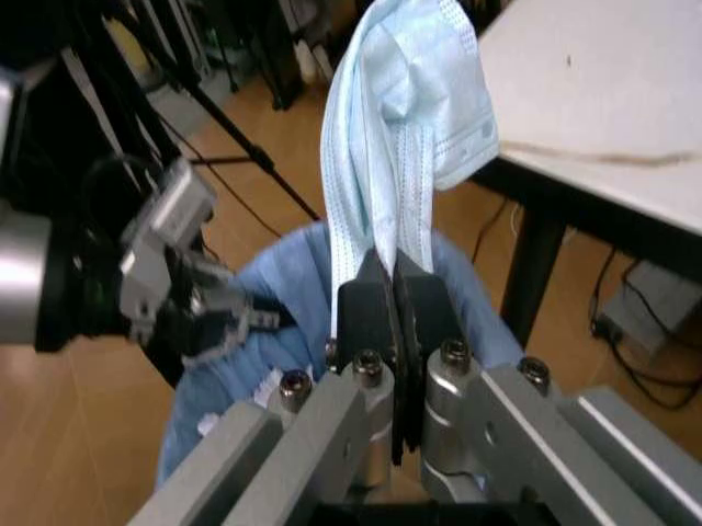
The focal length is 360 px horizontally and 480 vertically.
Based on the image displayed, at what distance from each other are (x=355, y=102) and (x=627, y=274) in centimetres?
108.3

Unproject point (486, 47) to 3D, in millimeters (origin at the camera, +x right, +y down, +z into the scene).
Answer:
(134, -156, 344)

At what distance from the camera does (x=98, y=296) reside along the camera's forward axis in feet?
0.73

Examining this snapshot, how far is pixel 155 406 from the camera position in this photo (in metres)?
1.23

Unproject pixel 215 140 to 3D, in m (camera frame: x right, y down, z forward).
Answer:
(-0.795, -0.547, 2.126)

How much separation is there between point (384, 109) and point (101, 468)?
1.43m

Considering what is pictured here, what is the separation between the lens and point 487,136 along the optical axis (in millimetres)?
154

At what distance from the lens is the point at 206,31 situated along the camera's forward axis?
237.8 centimetres

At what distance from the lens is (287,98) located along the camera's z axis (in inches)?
78.91

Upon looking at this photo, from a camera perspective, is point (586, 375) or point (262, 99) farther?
point (262, 99)

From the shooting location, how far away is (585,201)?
24.2 centimetres

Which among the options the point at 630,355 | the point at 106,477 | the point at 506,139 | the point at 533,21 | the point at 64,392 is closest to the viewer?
the point at 506,139

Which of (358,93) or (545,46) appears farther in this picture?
(545,46)

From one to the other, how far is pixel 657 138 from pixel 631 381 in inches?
32.11

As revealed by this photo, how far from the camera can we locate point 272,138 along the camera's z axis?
1887mm

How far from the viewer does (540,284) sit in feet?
1.38

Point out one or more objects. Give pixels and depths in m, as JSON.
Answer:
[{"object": "pale blue mask", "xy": [399, 133], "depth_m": 0.145}]

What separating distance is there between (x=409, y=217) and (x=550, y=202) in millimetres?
180
